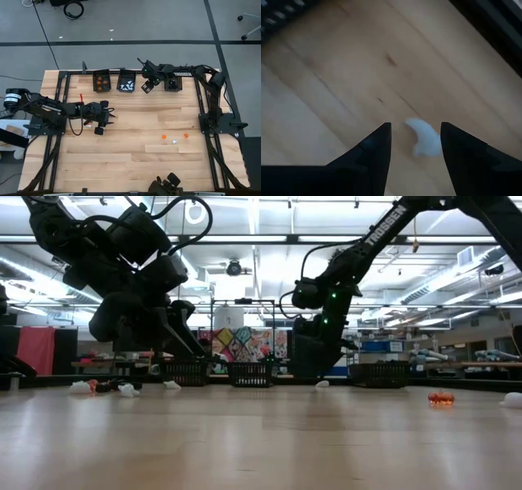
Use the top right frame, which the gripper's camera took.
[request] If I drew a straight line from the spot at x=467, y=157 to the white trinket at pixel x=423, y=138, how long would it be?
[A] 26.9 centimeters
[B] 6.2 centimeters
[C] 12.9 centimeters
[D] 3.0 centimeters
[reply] B
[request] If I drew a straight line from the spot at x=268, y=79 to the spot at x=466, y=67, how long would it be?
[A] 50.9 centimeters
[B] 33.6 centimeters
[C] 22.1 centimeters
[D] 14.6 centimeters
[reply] D
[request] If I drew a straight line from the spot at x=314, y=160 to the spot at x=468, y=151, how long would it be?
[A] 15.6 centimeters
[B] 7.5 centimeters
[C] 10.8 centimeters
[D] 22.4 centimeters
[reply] C
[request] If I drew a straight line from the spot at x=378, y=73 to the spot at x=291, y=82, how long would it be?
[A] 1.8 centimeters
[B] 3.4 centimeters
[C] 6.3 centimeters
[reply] C
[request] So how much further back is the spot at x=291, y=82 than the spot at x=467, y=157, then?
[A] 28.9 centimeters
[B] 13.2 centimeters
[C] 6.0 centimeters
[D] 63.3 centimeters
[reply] C
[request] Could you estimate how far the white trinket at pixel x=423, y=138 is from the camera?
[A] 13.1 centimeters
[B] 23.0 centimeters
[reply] A
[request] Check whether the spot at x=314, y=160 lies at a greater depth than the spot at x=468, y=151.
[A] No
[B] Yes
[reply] B
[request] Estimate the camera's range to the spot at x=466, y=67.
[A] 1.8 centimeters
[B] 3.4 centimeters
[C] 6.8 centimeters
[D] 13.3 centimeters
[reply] D
